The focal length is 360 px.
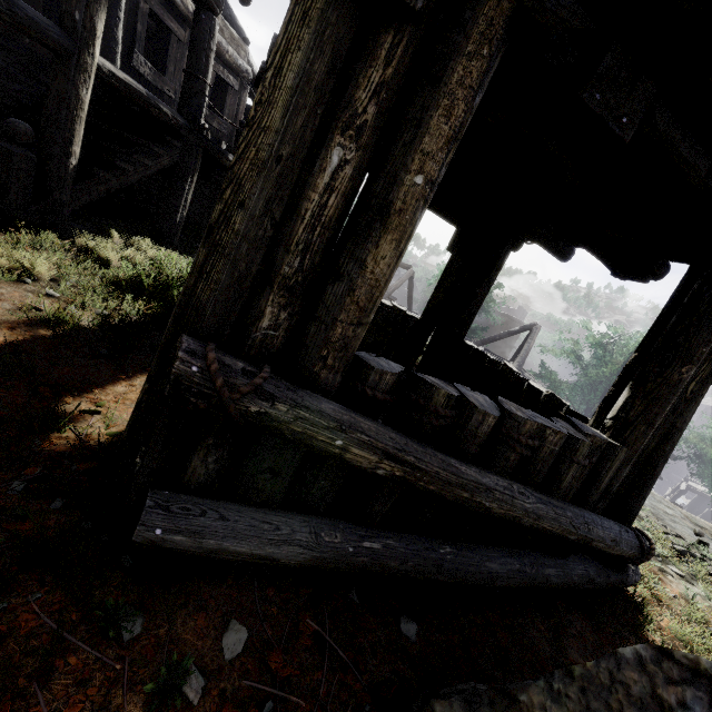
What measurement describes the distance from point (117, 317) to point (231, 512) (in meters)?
2.96

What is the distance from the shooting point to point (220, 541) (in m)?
1.51

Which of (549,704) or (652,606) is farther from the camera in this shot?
(652,606)

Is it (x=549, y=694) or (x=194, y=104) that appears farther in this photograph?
(x=194, y=104)

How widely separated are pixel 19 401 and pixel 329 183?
7.06ft

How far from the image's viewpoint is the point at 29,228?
488cm

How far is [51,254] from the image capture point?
4.06 m

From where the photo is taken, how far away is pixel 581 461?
2227mm

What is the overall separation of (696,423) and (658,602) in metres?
76.7

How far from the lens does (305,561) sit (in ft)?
5.46

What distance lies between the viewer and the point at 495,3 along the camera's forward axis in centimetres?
129

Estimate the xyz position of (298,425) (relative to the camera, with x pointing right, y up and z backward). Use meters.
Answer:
(-0.23, -0.28, -1.44)

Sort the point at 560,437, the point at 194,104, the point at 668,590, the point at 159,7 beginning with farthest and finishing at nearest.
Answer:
the point at 159,7 → the point at 194,104 → the point at 668,590 → the point at 560,437

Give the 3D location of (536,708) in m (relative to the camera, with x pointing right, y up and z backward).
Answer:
(0.59, -1.14, -1.16)

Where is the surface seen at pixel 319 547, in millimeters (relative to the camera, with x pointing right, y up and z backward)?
(-171, -906, -1681)

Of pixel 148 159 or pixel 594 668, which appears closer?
pixel 594 668

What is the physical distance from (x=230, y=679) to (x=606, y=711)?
1266 mm

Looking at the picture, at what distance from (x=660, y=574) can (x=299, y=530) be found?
13.7 feet

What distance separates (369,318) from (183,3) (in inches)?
424

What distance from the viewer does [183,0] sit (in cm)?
795

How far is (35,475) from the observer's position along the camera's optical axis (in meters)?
1.66

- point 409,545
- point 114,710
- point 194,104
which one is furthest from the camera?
point 194,104

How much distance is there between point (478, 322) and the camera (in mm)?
42188
